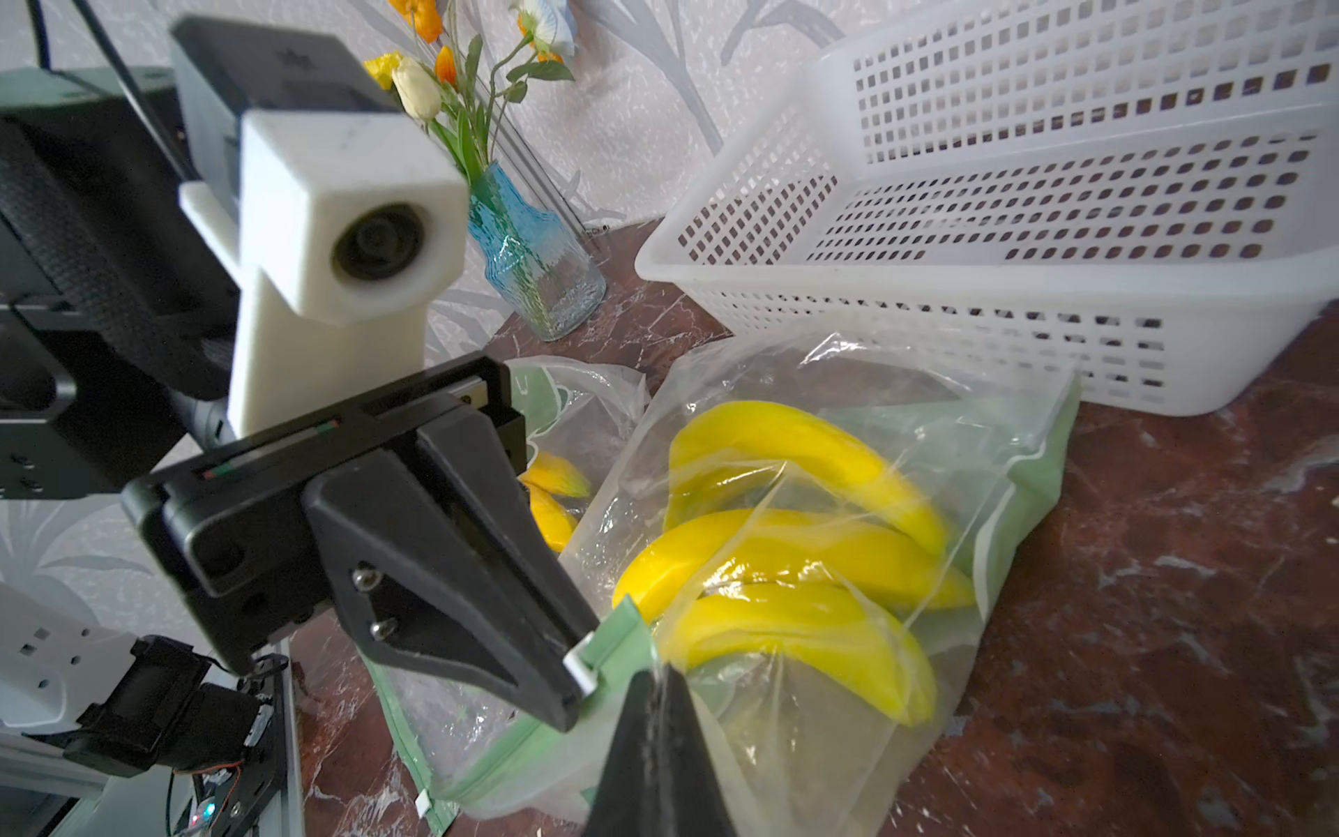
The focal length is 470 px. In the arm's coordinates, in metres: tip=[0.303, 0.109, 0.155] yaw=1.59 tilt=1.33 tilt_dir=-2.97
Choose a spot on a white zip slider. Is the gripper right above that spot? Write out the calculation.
White zip slider: pixel (579, 667)
Where the gripper would land: (867, 825)
Gap right in the picture ≈ -0.022 m
Gap up in the picture ≈ 0.008 m
Picture right, in the arm's axes = (cos(yaw), sin(yaw)) = (cos(1.59), sin(1.59)) = (-0.019, 1.000)
Picture up, in the arm's axes = (-sin(yaw), cos(yaw)) = (-1.000, -0.019)
Move = gap right * picture right + gap up * picture up = -0.022 * (-0.019, 1.000) + 0.008 * (-1.000, -0.019) = (-0.008, -0.022) m
New position = tip + move = (0.303, 0.109) + (-0.008, -0.022) = (0.295, 0.087) m
Distance to move = sqrt((-0.008)^2 + (-0.022)^2) = 0.023 m
Lined up (within 0.02 m)? 0.023 >= 0.02, so no
